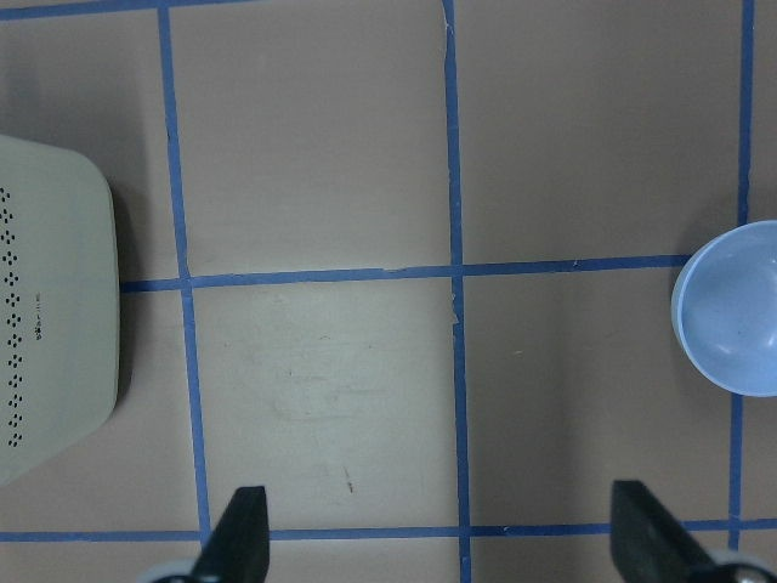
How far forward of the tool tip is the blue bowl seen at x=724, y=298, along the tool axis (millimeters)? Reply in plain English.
317 mm.
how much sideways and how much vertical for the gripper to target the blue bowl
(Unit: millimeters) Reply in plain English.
You'd go 263 mm to the right and 18 mm up.
